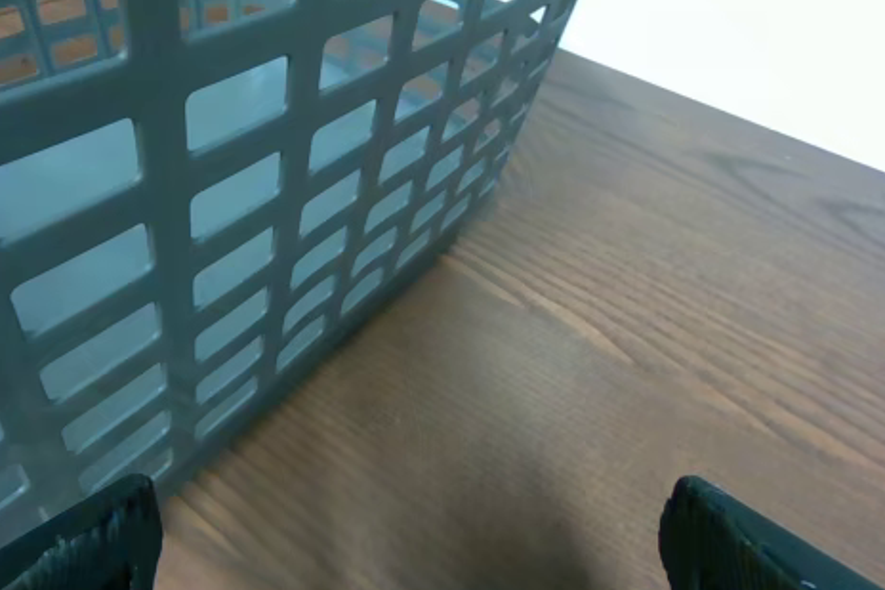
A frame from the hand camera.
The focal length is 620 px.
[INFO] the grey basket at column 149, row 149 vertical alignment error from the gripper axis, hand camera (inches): up: 1.8
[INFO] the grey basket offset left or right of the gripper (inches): left: 1.7
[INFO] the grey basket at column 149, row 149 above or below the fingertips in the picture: above
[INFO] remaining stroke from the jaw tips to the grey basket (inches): 1.4
